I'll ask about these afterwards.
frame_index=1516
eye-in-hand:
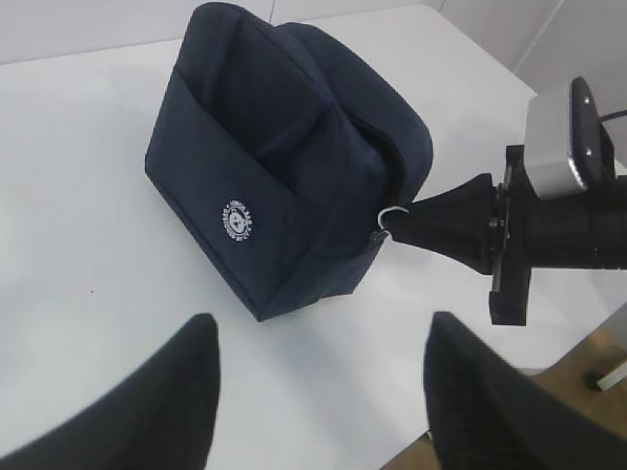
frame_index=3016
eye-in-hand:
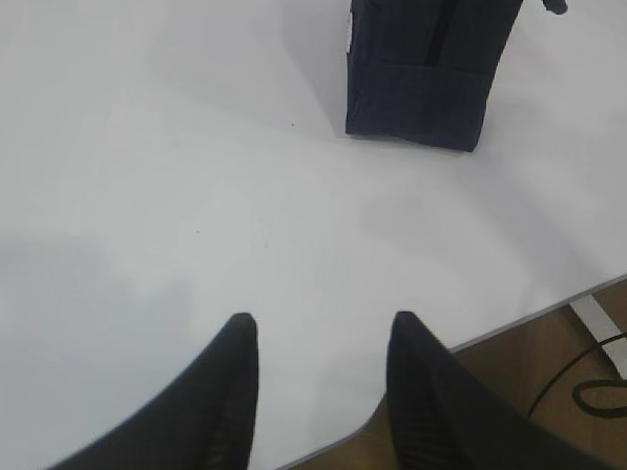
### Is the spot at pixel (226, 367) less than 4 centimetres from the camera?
no

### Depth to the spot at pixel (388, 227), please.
45.1 centimetres

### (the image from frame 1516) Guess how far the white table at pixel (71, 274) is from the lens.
44.5 centimetres

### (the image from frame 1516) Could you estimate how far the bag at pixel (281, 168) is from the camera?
38.7 centimetres

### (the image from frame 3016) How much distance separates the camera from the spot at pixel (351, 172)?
48.2 centimetres

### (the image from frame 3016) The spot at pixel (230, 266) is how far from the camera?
42.7 centimetres

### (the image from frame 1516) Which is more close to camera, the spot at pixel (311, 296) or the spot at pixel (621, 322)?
the spot at pixel (311, 296)

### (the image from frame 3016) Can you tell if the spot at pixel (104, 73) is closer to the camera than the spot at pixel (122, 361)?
no

